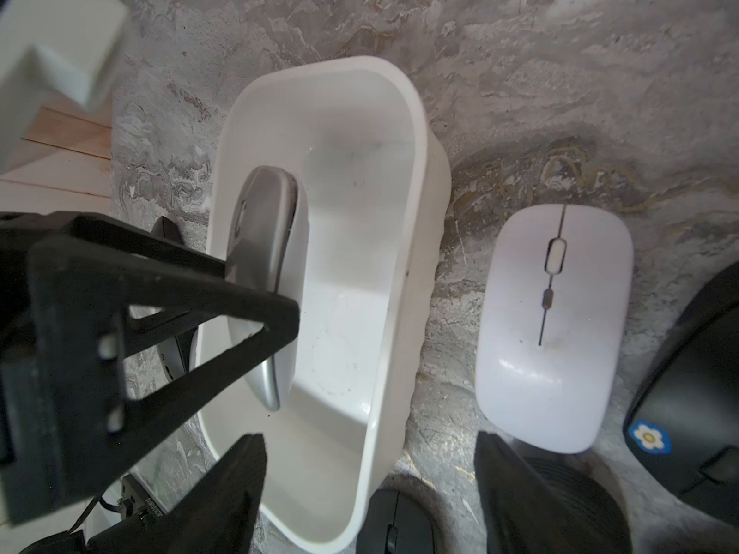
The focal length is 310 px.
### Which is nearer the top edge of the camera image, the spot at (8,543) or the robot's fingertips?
the robot's fingertips

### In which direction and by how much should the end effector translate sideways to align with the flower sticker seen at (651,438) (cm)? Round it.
right by 11 cm

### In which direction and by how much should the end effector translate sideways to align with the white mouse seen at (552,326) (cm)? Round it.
right by 8 cm

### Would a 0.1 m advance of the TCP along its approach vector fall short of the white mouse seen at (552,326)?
no

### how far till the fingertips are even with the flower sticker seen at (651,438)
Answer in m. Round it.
approx. 0.02 m

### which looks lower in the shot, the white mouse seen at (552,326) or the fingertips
the fingertips

